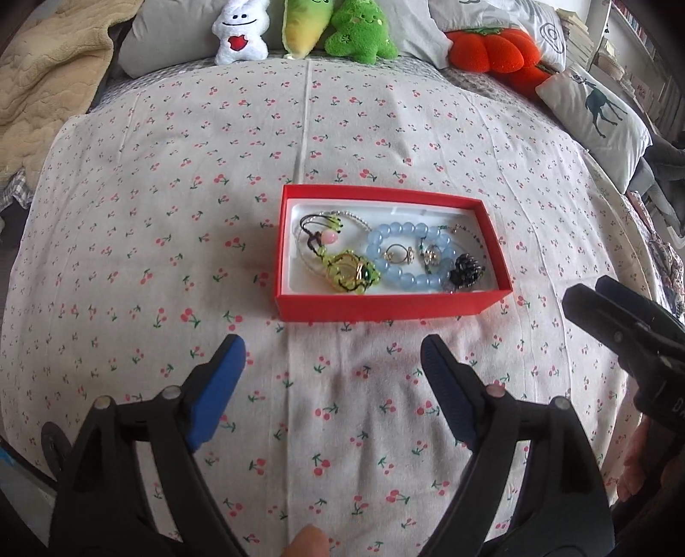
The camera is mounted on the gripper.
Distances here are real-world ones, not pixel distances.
Pixel [511, 263] lies at a distance from pixel [450, 321] of about 0.12m.
Comparing pixel [511, 263] and pixel [269, 476], the more distant object is pixel [511, 263].
Pixel [367, 398] has a depth from the camera of 0.18m.
From the look of it, pixel [349, 269] is 0.17m from the camera.
The vector from pixel [356, 322] to pixel [349, 269] has a length of 0.06m.
Along the camera's viewing axis, pixel [356, 322] is 0.21m out.
Pixel [367, 398] and pixel [379, 476] sit about 0.06m from each other.
